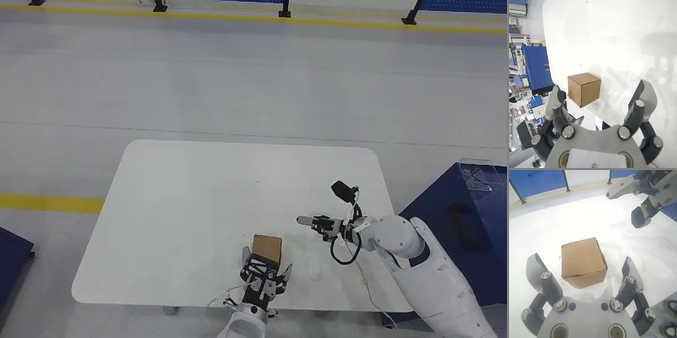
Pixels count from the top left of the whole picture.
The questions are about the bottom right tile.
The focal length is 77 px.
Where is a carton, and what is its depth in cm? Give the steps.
Position in the image: (583, 262)
Endpoints: (561, 270), (604, 257)
Span in the image = √((604 − 561)² + (270 − 257)²) = 45 px
True span ≈ 8.4 cm
Distance = focal length × true span / span in the image = 77 × 8.4 / 45 = 14.4 cm
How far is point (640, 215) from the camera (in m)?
0.19
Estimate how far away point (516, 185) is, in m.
1.95
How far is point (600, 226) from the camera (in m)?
0.32
